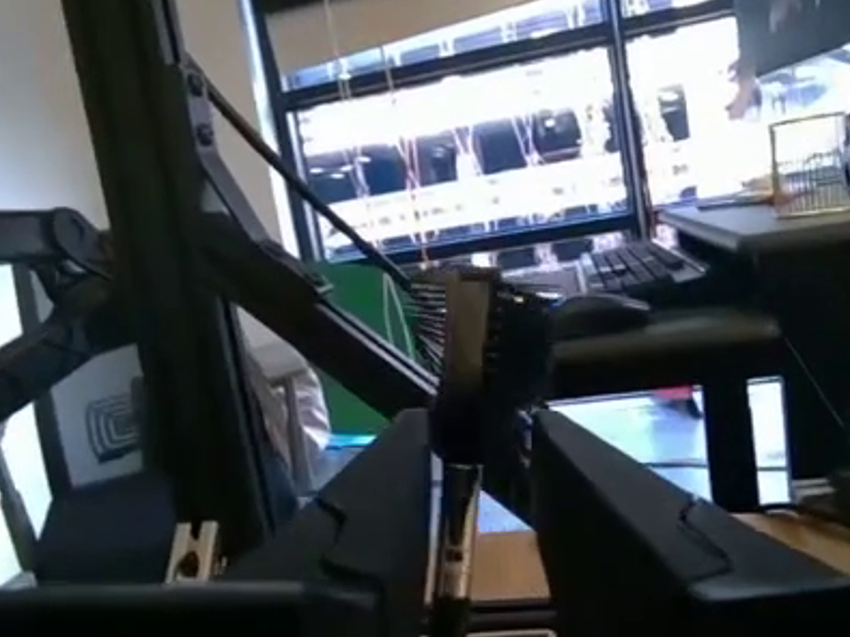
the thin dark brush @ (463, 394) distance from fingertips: 10 mm
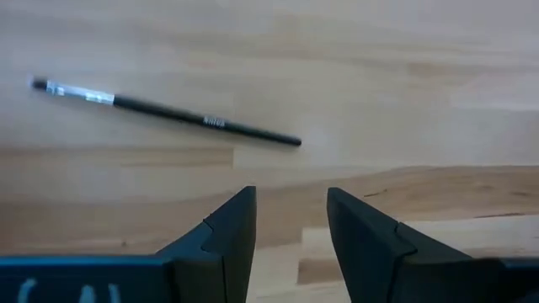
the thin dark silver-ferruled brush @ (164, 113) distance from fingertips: 90 mm
